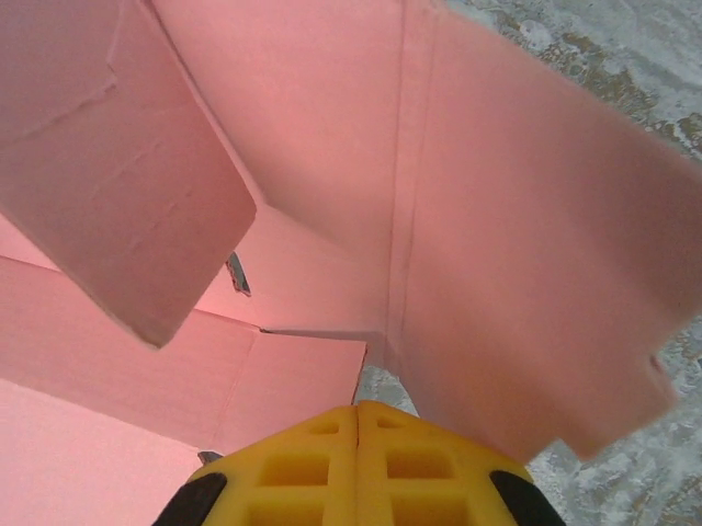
Work out how far point (x=683, y=46) is from the camera's viewpoint. (in mm) Reply in plain English.
Roughly 205 mm from the viewpoint.
Which one's further back, point (x=611, y=82) or point (x=347, y=471)? Reply in plain English.
Point (x=611, y=82) is the farther one.
Give me the range from the camera to point (x=600, y=494). (in mm) Reply in plain English.
Somewhere near 196 mm.
What depth would a depth sensor at the camera report for point (x=396, y=403)? (in mm) Reply in plain English.
I'd estimate 205 mm.
From this vantage point, how far off is point (x=656, y=509)? (in mm) Reply in plain English.
Depth: 195 mm.
depth from camera for point (x=679, y=69)
(in mm) Reply in plain English.
It's 204 mm away.
